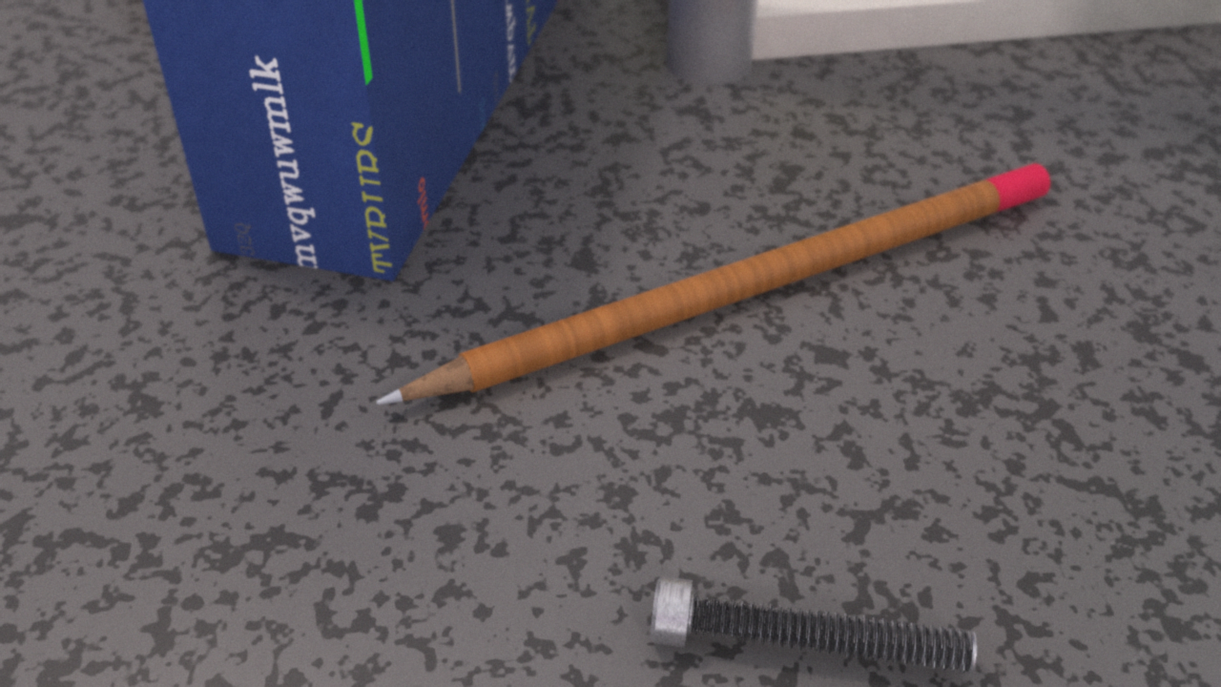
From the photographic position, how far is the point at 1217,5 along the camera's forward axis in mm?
304

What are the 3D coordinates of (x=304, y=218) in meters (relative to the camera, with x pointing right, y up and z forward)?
(-0.057, 0.023, 0.218)

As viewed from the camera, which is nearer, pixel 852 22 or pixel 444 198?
pixel 444 198

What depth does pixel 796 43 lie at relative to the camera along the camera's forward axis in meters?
0.289

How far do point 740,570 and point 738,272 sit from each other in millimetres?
63

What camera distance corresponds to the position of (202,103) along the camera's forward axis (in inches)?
8.07

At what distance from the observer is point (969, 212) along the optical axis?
236mm

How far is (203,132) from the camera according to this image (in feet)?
0.687

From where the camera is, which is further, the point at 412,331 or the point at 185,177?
the point at 185,177

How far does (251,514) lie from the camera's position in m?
0.182

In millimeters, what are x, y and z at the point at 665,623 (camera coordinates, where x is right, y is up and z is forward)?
(7, -38, 160)

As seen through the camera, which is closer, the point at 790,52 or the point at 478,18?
the point at 478,18

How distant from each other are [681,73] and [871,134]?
48 millimetres

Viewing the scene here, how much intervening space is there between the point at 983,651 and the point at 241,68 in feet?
0.492

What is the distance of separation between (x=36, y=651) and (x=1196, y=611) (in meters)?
0.166

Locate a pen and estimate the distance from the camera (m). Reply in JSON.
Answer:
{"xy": [722, 286], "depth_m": 0.215}

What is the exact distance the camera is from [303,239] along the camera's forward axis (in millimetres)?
221

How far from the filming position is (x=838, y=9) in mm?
285
